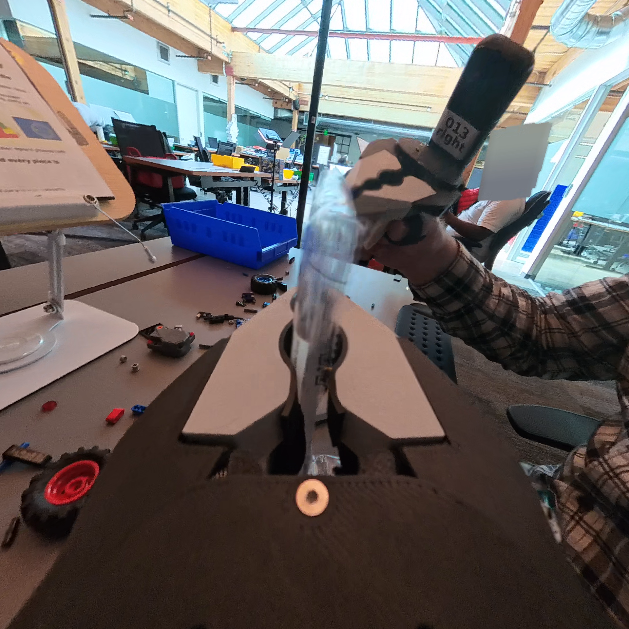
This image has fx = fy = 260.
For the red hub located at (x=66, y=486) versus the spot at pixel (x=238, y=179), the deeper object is the spot at pixel (x=238, y=179).
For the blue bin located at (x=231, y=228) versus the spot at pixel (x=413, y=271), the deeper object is the blue bin located at (x=231, y=228).
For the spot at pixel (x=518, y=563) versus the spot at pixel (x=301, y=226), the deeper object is the spot at pixel (x=301, y=226).
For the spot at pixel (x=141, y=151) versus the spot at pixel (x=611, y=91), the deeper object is the spot at pixel (x=611, y=91).
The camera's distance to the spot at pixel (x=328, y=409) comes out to 8 centimetres.
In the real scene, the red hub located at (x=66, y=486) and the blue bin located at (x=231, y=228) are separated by 53 centimetres, point to point.
